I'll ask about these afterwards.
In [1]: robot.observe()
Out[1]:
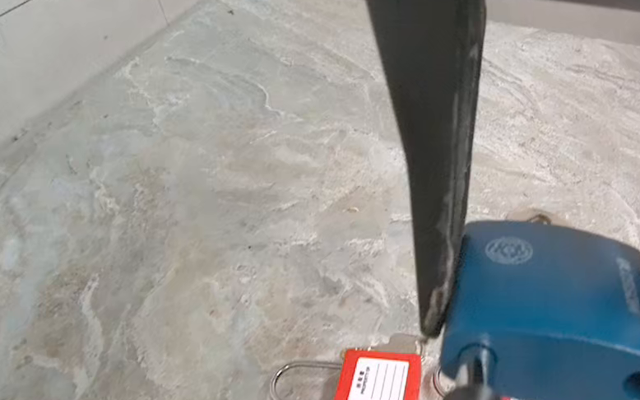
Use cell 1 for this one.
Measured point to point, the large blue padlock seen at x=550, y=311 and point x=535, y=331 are 0.5 centimeters apart.
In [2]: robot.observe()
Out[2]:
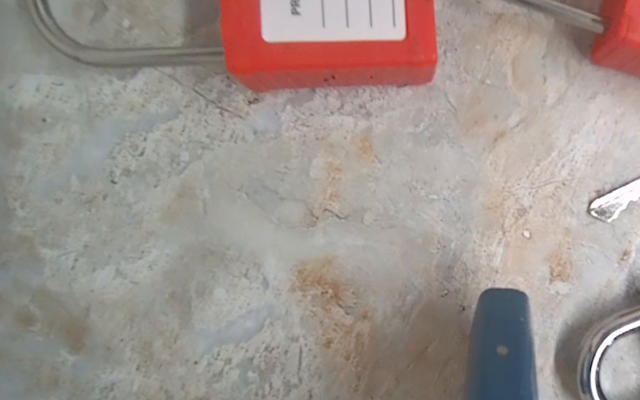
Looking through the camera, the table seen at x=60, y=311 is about 15.4 centimeters away.
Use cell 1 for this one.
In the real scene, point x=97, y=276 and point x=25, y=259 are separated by 6.0 centimeters, point to point.
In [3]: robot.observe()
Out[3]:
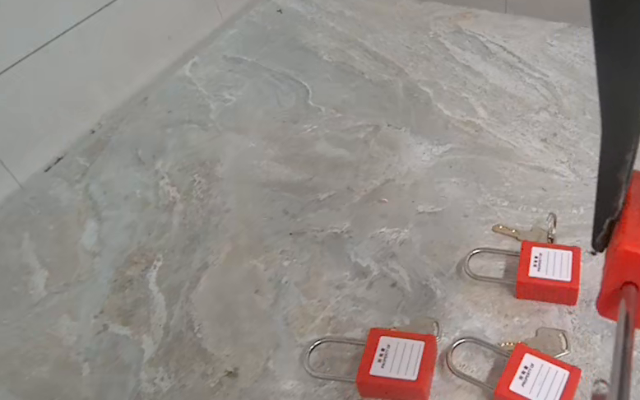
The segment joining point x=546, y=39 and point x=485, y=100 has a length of 13.5 centimeters.
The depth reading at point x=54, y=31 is 62.5 centimeters.
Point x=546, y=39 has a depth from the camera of 61.3 centimeters.
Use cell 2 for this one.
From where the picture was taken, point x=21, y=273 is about 15.5 centimeters away.
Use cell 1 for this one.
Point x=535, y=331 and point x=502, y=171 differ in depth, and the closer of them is point x=535, y=331.
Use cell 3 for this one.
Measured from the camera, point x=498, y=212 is 44.5 centimeters away.
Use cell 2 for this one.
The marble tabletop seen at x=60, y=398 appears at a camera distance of 15.4 centimeters.
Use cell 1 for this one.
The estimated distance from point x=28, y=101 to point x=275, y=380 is 40.4 centimeters.
